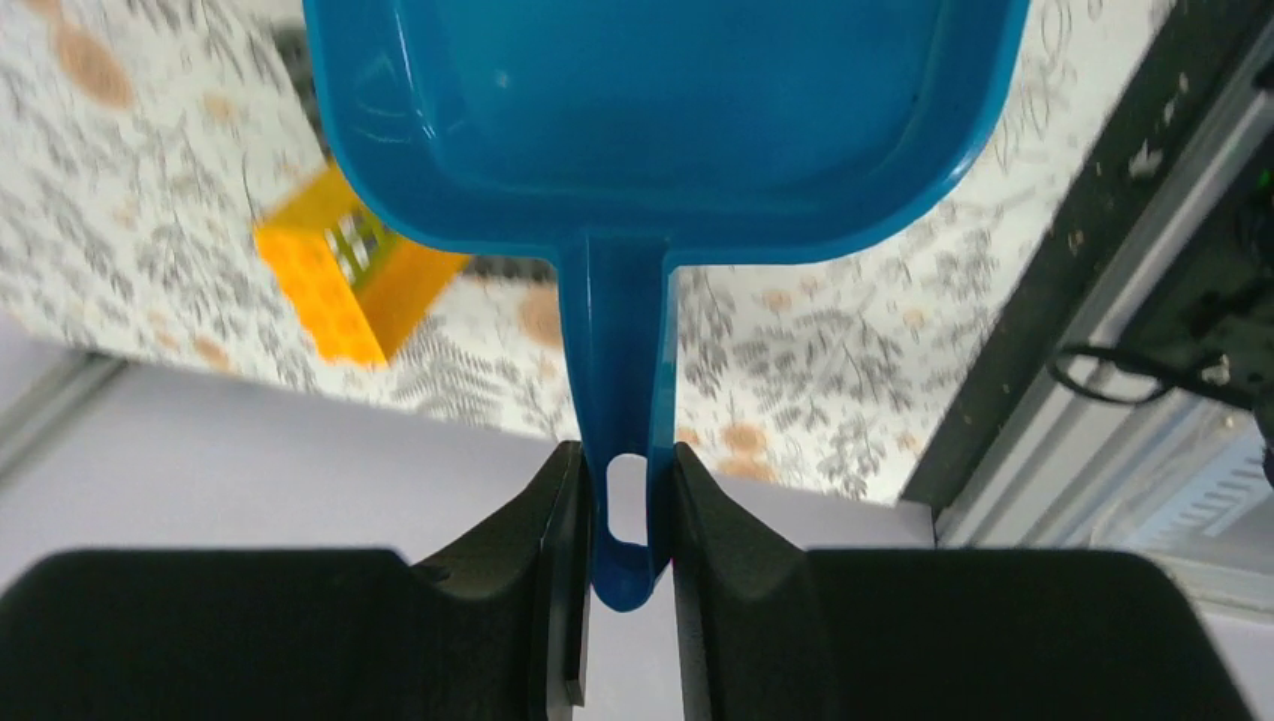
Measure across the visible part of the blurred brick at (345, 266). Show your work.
Physical size ≈ 7.0 cm
Endpoints: (274, 210), (418, 324)
Apparent size = sqrt((418 - 274)^2 + (324 - 210)^2) = 184 px
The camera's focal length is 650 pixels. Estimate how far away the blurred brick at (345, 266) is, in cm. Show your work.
Depth = focal length * physical size / apparent size = 650 * 7.0 / 184 = 24.7 cm
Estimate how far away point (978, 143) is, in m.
0.10
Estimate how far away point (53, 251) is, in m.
0.45
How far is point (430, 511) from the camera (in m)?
0.49
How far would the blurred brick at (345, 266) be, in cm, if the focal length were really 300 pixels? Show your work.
Depth = focal length * physical size / apparent size = 300 * 7.0 / 184 = 11.4 cm
